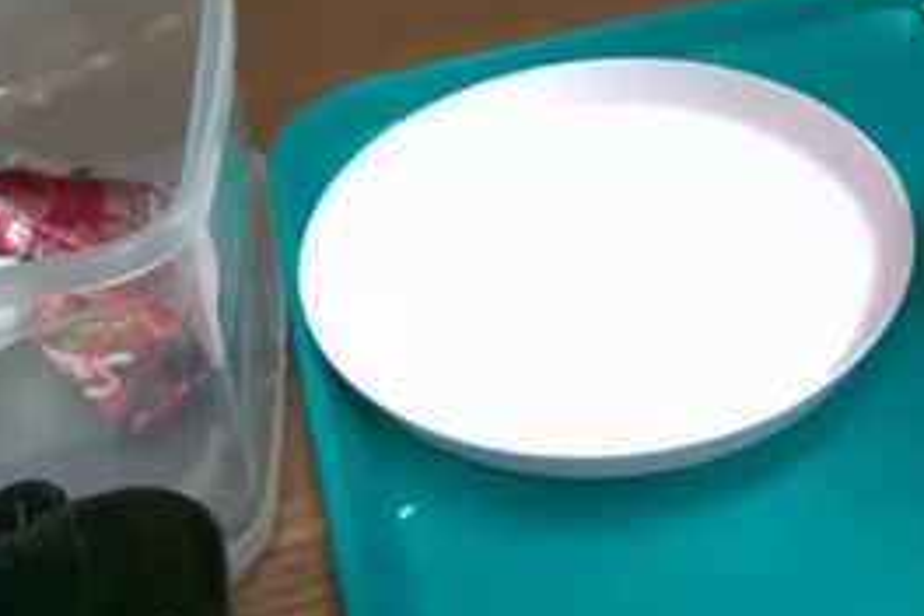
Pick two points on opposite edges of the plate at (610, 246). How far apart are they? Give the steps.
Physical size: about 18.3 cm
Opposite edges: (299, 267), (911, 267)
Size in the image = 911 - 299 = 612 px
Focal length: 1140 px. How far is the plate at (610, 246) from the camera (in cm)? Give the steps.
Distance = focal length * physical size / size in the image = 1140 * 18.3 / 612 = 34.1 cm
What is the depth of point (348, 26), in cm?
51.0
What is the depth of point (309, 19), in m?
0.52
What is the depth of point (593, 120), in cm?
41.4
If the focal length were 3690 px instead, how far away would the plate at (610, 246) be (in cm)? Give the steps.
Distance = focal length * physical size / size in the image = 3690 * 18.3 / 612 = 110.3 cm
